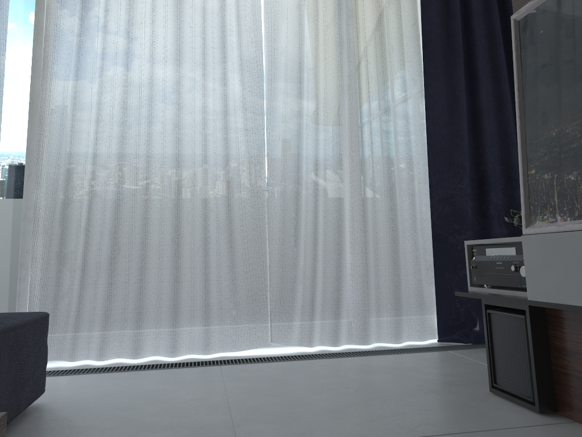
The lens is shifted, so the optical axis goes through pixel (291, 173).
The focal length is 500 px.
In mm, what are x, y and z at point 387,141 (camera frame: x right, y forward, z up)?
(524, 2716, 171)

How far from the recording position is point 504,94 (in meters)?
2.88

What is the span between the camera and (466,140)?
2.80 meters

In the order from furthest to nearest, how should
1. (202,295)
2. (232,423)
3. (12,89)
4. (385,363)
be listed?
(12,89), (202,295), (385,363), (232,423)

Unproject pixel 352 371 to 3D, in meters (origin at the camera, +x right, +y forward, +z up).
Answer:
(0.25, 2.02, -0.80)

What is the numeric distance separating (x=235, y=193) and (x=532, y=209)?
1473 mm

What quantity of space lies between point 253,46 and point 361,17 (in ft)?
2.19

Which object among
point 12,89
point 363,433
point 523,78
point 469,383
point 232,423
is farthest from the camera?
point 12,89

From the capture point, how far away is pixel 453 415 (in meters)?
1.44

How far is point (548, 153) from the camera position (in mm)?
1423

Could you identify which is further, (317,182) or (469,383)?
(317,182)

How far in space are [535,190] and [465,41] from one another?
176 centimetres

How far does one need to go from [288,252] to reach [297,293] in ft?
0.67

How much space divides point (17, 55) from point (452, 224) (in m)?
2.48

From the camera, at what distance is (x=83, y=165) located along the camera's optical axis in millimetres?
2477

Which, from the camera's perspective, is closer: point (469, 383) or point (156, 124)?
point (469, 383)

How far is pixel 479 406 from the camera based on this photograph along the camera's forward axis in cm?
151

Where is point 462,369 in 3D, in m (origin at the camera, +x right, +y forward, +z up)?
(0.69, 2.01, -0.78)

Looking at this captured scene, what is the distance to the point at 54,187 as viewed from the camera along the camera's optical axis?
2435 millimetres

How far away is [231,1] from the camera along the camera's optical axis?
276cm

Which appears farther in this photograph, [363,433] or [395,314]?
[395,314]

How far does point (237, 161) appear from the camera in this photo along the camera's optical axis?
2.62m

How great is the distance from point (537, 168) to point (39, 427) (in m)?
1.61
